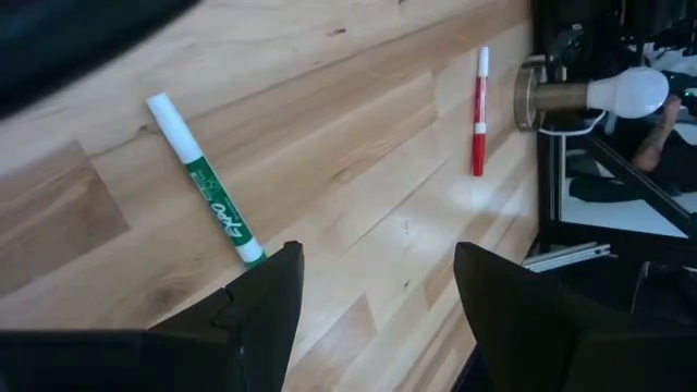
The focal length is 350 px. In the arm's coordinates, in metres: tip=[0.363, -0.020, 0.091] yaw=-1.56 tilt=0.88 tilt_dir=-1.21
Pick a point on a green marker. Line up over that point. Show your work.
Green marker: at (207, 193)
Where the gripper would land: (227, 228)
Offset right in the image ≈ -0.009 m
Offset up in the image ≈ 0.018 m
Image right, in the arm's axes = (cos(yaw), sin(yaw)) = (cos(-1.56), sin(-1.56)) = (0.011, -1.000)
Image up, in the arm's axes = (-sin(yaw), cos(yaw)) = (1.000, 0.011)
Move = offset right × image right + offset up × image up = -0.009 × (0.011, -1.000) + 0.018 × (1.000, 0.011) = (0.018, 0.009) m
Goal = tip + move = (0.363, -0.020) + (0.018, 0.009) = (0.381, -0.011) m
Length of the move = √(0.018² + 0.009²) = 0.02012 m
Lined up to begin with (within 0.02 m)? 0.02012 ≥ 0.02, so no
